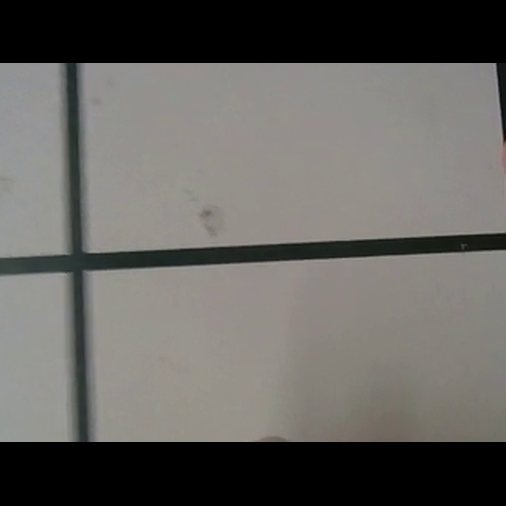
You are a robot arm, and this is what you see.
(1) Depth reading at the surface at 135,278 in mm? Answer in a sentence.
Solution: That's 136 millimeters.
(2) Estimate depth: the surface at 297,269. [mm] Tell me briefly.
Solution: Estimated at 138 millimeters.
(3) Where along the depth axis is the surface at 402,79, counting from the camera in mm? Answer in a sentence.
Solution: That's 144 millimeters.
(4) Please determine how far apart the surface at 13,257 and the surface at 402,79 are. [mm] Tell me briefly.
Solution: Best guess: 97 millimeters.
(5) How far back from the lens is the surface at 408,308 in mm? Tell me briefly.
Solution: 137 millimeters.
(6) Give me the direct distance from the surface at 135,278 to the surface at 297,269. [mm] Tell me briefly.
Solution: About 36 millimeters.
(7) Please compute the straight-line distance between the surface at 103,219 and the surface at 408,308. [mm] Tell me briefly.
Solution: Somewhere around 71 millimeters.
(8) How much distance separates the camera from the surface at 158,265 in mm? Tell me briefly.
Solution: 136 millimeters from the camera.
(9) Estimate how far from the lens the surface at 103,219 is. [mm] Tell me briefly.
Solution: 137 millimeters.
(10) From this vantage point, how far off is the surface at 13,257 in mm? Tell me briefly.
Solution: Somewhere near 135 millimeters.
